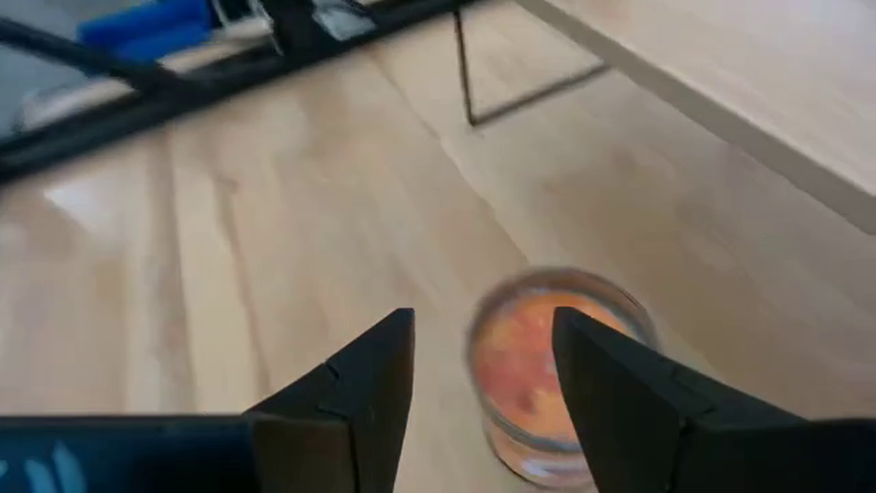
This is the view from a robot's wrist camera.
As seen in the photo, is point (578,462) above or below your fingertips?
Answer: Point (578,462) appears below the fingertips in the photo.
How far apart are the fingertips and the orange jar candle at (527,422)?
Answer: The orange jar candle at (527,422) is 77 mm away.
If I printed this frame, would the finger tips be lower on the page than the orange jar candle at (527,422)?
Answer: No.
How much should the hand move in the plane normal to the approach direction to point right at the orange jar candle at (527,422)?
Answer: The alignment correction needed for the orange jar candle at (527,422) in the end effector's frame is 22 mm right and 64 mm down.
